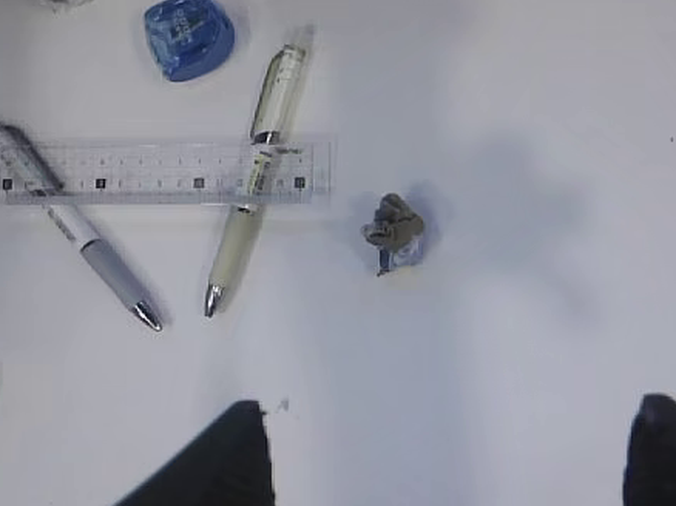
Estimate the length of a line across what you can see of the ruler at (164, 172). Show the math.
Real size ≈ 3.0 cm
Edges: (164, 144), (164, 202)
Apparent size = 202 - 144 = 58 px
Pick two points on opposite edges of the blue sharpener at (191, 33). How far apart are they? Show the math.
Real size ≈ 4.0 cm
Edges: (153, 52), (226, 16)
Apparent size = √((226 - 153)² + (52 - 16)²) = 81 px
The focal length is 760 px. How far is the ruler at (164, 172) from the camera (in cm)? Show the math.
Depth = focal length · real size / apparent size = 760 · 3.0 / 58 = 39.3 cm
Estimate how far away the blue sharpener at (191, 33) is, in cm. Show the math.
Depth = focal length · real size / apparent size = 760 · 4.0 / 81 = 37.5 cm
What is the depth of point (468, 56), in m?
0.37
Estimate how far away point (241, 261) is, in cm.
37.6
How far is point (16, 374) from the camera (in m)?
0.39
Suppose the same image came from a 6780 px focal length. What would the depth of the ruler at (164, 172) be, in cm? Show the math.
Depth = focal length · real size / apparent size = 6780 · 3.0 / 58 = 350.7 cm
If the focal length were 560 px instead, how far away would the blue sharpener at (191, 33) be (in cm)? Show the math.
Depth = focal length · real size / apparent size = 560 · 4.0 / 81 = 27.7 cm
